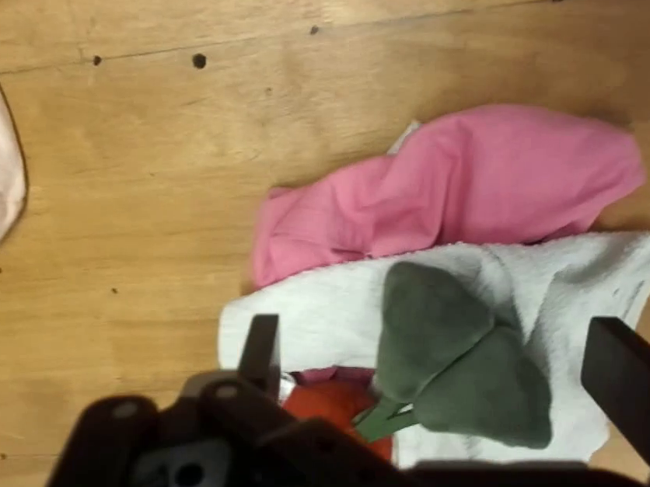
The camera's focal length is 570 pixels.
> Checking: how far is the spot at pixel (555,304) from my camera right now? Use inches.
12.5
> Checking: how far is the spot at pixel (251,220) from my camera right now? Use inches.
15.7
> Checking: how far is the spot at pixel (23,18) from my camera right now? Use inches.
15.0
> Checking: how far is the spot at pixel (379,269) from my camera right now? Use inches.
13.3
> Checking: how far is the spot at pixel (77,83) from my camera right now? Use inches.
15.3
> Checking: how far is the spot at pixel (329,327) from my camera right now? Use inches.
14.4
